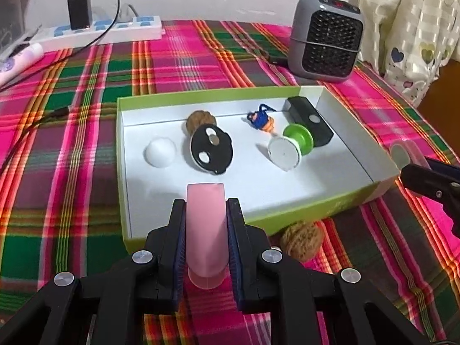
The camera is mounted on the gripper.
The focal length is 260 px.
Measured from the camera, the white ball at (x=162, y=150) is 8 inches away.
The span of the white ball at (x=162, y=150) from edge to edge is 1 inch.
